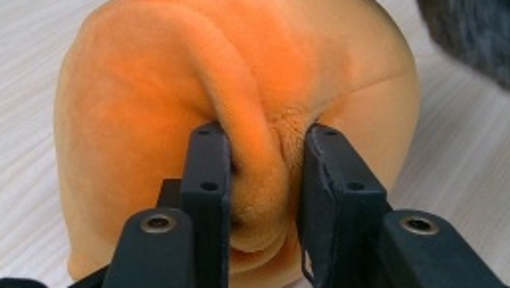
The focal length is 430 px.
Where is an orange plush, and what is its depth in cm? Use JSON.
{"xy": [245, 42], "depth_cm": 9.7}
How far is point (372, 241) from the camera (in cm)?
7.0
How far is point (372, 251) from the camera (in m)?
0.069
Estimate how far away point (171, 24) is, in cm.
9.7
